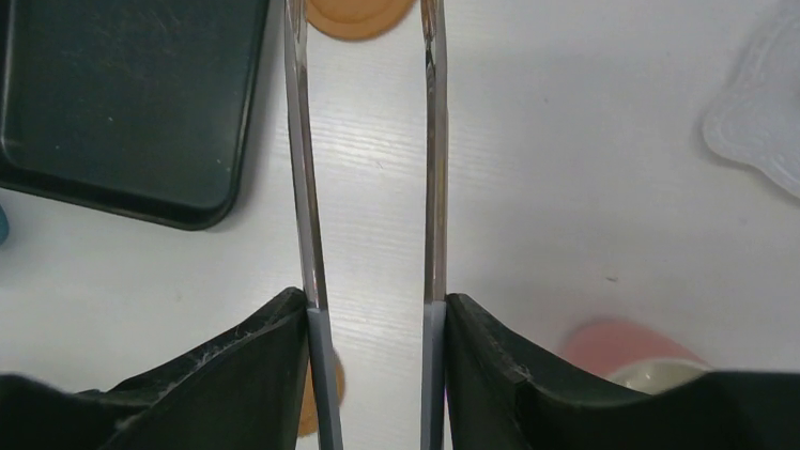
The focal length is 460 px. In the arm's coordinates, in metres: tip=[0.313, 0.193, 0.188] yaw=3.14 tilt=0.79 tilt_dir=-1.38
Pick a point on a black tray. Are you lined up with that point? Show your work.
Black tray: pixel (108, 71)
Spot straight below the gripper: (427, 243)
Gap right in the picture ~ -0.249 m
Gap up in the picture ~ 0.130 m
Picture right, in the arm's axes = (cos(yaw), sin(yaw)) = (cos(3.14), sin(3.14)) = (-1.000, 0.002)
Picture up, in the arm's axes = (-sin(yaw), cos(yaw)) = (-0.002, -1.000)
Move = gap right * picture right + gap up * picture up = -0.249 * (-1.000, 0.002) + 0.130 * (-0.002, -1.000) = (0.249, -0.130) m
Goal = tip + move = (0.313, 0.193) + (0.249, -0.130) = (0.562, 0.063) m
Length of the move = sqrt(0.249**2 + (-0.130)**2) = 0.281 m
Lined up (within 0.02 m)? 0.281 >= 0.02, so no
